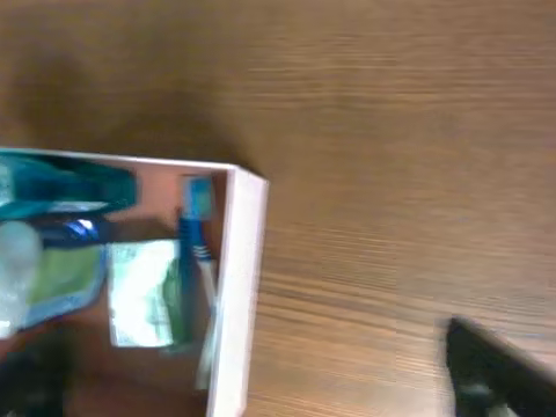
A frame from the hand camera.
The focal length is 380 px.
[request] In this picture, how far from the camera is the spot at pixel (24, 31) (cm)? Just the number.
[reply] 35.5
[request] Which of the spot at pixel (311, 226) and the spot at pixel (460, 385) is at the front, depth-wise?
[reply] spot at pixel (460, 385)
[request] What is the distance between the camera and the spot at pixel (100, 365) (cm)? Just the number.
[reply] 32.9
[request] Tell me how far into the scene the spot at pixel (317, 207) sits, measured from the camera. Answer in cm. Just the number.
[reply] 30.2
